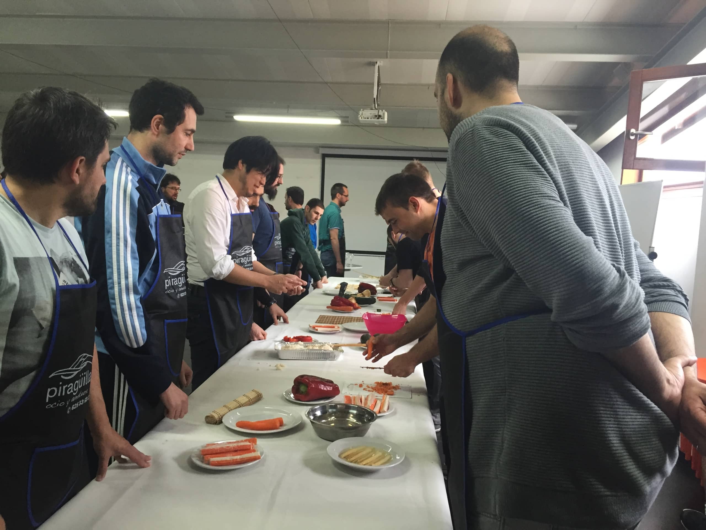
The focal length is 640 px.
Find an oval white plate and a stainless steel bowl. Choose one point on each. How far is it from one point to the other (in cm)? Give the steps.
Oval white plate: pixel (260, 415), depth ≈ 187.0 cm
Stainless steel bowl: pixel (340, 420), depth ≈ 186.1 cm
Offset in the image plane ≈ 23.4 cm
Depth offset = 187.0 − 186.1 = 0.9 cm
Distance = √(offset in the image plane² + depth offset²) = √(23.4² + 0.9²) = 23.4 cm
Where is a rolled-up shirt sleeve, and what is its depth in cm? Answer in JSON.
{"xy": [212, 234], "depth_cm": 294.6}
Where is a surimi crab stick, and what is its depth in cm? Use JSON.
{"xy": [227, 454], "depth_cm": 159.8}
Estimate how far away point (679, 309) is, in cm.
165.8
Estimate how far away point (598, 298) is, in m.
1.288
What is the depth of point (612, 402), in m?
1.415
